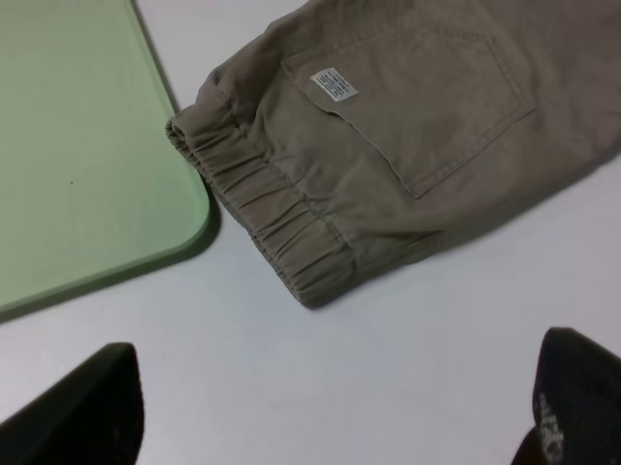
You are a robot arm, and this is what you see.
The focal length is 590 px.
(1) the tray seen at [78, 145] further than 900 millimetres from cam
Return a boolean.
Solution: False
(2) For the log: distance between the waistband seen at [262, 208] and point [132, 240]? Roughly is fine. Spell it out.
Solution: Ninety-one millimetres
(3) Tell which is farther away: point [286, 99] or the waistband seen at [262, 208].
Solution: Point [286, 99]
